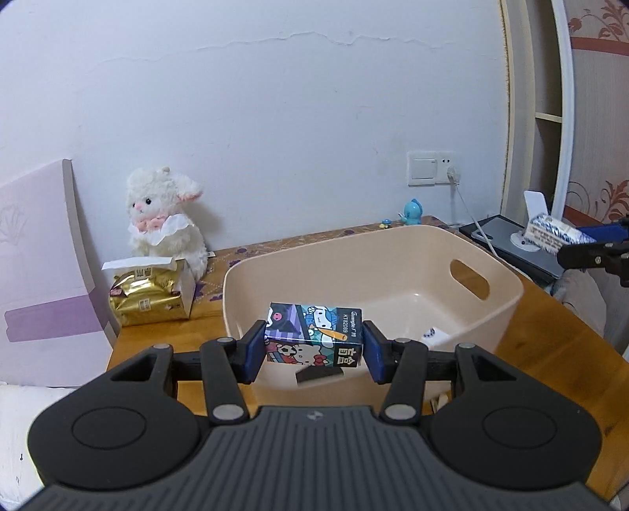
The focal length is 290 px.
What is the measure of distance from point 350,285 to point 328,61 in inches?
18.49

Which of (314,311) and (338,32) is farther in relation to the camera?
(338,32)

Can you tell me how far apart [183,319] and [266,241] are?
289 millimetres

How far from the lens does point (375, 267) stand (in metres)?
0.41

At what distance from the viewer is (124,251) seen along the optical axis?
1.880 ft

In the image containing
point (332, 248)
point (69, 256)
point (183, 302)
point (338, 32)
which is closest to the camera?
point (332, 248)

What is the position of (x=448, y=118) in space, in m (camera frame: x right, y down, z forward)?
(0.347, -0.360, 0.650)

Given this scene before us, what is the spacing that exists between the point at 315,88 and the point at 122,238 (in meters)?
0.54

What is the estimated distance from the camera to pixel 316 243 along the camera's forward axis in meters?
0.36

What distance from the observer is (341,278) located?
39.4cm

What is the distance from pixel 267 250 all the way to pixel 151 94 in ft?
1.38

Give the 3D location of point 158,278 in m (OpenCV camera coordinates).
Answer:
(-0.249, 0.035, 0.418)

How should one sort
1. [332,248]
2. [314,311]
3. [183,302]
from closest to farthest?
[314,311], [332,248], [183,302]

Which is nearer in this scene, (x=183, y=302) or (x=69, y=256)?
(x=183, y=302)

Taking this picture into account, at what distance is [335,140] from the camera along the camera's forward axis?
0.61 metres

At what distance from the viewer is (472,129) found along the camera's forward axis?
682 mm

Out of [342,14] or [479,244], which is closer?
[342,14]

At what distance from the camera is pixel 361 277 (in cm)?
40.4

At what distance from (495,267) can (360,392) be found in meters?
0.22

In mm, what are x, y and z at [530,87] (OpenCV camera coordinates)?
(693, -542, 631)

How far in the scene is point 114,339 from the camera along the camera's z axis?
55.7 cm

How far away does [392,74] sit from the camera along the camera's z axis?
56.7 centimetres
